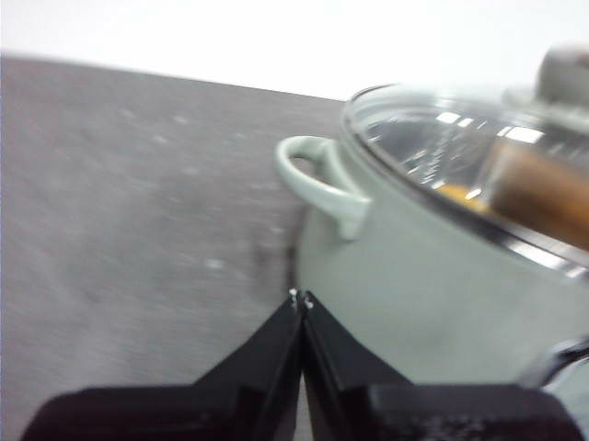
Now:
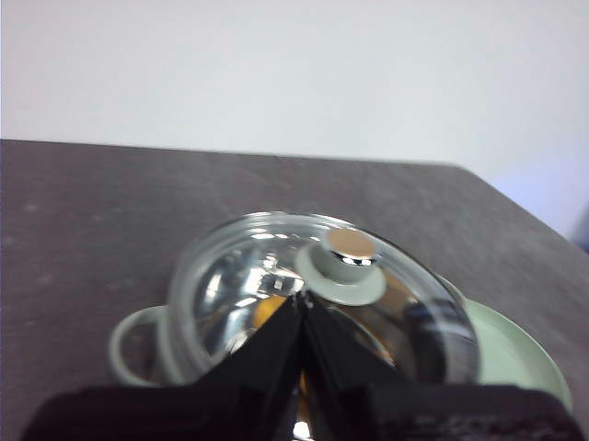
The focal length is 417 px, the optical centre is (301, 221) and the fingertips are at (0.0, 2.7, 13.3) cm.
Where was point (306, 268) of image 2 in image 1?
[523, 99]
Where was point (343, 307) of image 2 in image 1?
[577, 140]
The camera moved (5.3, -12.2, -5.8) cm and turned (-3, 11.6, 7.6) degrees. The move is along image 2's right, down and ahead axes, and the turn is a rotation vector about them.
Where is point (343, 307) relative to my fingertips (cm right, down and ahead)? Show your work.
Match in image 1: (577, 140)
Lens distortion: small
With the camera's turn undone = (577, 140) rotated by (3, -11.6, -7.6) degrees = (459, 99)
Parallax in y = 99 - 307 = -208 px
Pixels from centre = 99 - 221 = -122 px
Depth = (focal length * move down - pixels from centre * move ahead) / parallax = (417 * (-12.2) - (-122) * (-5.8)) / (-208) = (-5087.4 - 707.6) / (-208) = -5795 / (-208) = 27.9 cm
Right of the camera = (x - centre x) * depth / focal length = (343 - 301) * 27.9 / 417 = 2.8 cm
Down from the camera = (y - centre y) * depth / focal length = (307 - 221) * 27.9 / 417 = 5.8 cm
From the fingertips = (right, down, depth) - fingertips = (2.8, 5.8, 27.9) - (0.0, 2.7, 13.3) = (2.8, 3.1, 14.6) cm
Between the fingers? no
